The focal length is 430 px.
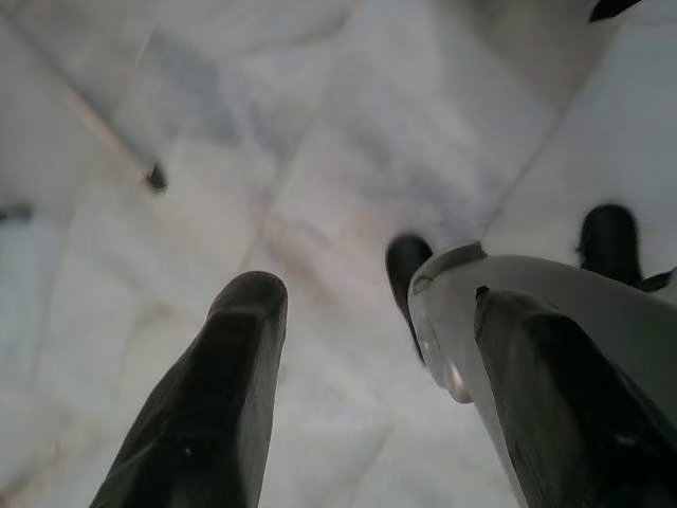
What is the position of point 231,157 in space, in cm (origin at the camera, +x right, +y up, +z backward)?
(-15.6, 13.6, -61.9)

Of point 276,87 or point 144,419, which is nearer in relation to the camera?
point 144,419

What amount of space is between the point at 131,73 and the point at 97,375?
47.6 cm

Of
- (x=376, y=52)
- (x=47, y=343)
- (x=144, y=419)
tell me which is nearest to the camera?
(x=144, y=419)

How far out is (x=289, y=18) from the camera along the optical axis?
0.58m

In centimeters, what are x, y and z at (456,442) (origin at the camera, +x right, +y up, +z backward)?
(17.4, -28.6, -64.4)

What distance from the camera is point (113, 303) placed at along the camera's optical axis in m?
0.68

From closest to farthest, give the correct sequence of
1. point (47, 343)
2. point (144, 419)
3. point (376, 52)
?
point (144, 419)
point (376, 52)
point (47, 343)

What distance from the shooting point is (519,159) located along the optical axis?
578 mm

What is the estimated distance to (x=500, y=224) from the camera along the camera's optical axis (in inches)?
23.30

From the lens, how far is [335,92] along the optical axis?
1.938 ft

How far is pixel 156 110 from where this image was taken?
2.038ft

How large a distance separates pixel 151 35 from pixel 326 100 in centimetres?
26.5

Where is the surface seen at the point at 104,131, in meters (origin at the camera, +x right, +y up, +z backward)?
(-0.348, 0.177, -0.635)

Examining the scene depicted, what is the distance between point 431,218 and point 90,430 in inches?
26.10

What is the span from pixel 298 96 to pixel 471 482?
62.2cm

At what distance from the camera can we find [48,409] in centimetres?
73.5

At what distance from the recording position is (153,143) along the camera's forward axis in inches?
24.72

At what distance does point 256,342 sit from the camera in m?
0.07

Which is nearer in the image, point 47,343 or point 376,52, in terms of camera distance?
point 376,52

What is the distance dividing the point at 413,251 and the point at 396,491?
15.02 inches

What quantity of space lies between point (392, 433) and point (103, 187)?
0.57 metres
